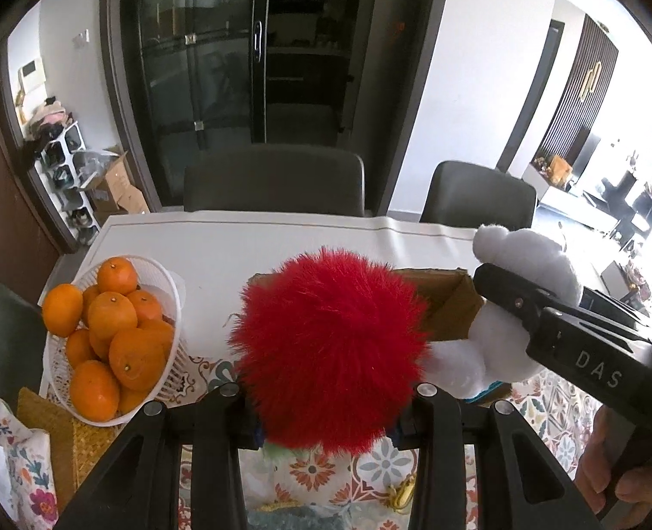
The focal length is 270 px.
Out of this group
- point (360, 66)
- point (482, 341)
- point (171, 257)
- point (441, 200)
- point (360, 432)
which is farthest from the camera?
point (360, 66)

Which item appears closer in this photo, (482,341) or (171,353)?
(482,341)

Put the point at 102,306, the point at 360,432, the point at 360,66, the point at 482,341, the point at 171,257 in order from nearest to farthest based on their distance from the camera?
the point at 360,432
the point at 482,341
the point at 102,306
the point at 171,257
the point at 360,66

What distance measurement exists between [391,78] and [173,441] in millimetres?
1519

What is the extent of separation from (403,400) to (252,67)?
1.344 metres

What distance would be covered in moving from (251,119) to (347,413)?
4.636ft

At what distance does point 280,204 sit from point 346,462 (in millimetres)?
455

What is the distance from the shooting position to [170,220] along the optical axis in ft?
1.568

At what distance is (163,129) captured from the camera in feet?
3.746

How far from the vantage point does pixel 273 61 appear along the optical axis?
2.198 metres

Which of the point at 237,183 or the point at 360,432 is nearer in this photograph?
the point at 360,432

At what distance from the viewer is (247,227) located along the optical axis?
48.1 cm

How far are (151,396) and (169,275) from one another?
16.0cm

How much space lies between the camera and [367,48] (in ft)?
3.221

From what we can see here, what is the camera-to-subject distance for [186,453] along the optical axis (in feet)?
0.779

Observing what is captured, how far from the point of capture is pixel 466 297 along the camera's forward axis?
0.267m

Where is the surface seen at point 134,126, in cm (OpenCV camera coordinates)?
(-107.0, -78.8, 104.4)

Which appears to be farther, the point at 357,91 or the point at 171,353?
the point at 357,91

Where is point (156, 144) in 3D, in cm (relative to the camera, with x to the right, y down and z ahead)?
(-99.0, -71.5, 120.4)

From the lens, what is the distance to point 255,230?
478 mm

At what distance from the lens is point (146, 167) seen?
127.2 cm

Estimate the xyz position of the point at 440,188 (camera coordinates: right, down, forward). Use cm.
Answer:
(25.7, -17.4, 54.0)

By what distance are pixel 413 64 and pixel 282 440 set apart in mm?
1353
